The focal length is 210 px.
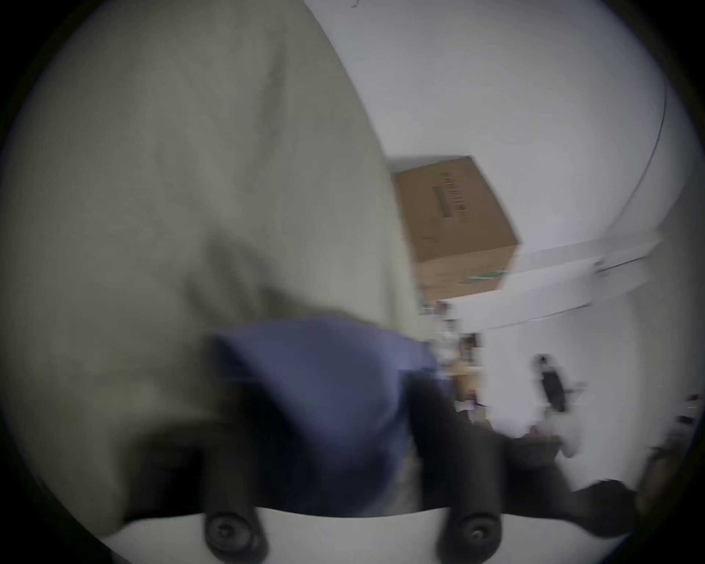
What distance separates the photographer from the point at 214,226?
0.245 ft

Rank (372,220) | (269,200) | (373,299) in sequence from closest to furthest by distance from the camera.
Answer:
(269,200) < (373,299) < (372,220)

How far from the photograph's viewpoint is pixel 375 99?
68.8cm

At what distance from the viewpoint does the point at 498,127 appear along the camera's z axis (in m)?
0.72

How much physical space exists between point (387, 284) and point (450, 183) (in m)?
0.84

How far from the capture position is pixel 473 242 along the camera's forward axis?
75.3 cm

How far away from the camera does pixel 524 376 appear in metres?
2.20

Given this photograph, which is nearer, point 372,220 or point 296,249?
point 296,249

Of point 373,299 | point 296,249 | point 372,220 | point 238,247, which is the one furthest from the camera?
point 372,220

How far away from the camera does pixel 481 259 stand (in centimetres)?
80.0

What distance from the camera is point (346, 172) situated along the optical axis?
11.02 inches

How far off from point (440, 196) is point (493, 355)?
2.74 meters

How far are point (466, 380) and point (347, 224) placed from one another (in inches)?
97.72

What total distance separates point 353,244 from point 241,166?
6.40 inches

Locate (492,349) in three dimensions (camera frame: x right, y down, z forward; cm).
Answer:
(206.8, 98.8, 253.9)

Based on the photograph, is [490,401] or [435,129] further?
[490,401]

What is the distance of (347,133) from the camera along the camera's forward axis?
0.35m

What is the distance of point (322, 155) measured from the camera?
20.2 cm

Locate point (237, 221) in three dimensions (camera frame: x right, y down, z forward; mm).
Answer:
(-55, -29, 87)

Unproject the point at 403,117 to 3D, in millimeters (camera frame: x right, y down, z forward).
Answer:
(241, -786, 770)

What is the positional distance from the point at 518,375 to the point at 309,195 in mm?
3544

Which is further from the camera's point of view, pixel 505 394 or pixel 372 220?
pixel 505 394

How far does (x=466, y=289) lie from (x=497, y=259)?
362 mm
